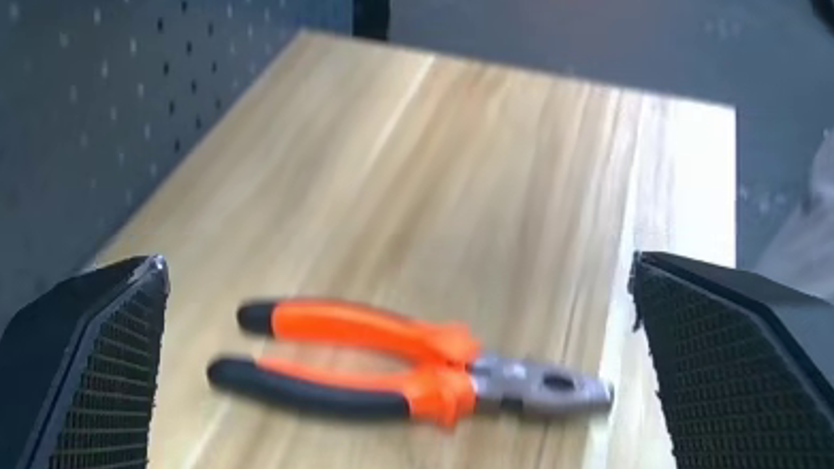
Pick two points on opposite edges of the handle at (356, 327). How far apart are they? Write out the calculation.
True size ≈ 10.3 cm
Edge pixels: (240, 309), (480, 347)
Size in the image = √((480 - 240)² + (347 - 309)²) = 243 px
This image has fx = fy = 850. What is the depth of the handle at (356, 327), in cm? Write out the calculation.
Distance = focal length × true size / size in the image = 850 × 10.3 / 243 = 36.0 cm
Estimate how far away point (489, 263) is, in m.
0.40
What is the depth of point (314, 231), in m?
0.42
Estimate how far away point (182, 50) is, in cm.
44.3
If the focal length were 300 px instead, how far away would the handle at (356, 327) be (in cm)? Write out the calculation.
Distance = focal length × true size / size in the image = 300 × 10.3 / 243 = 12.7 cm
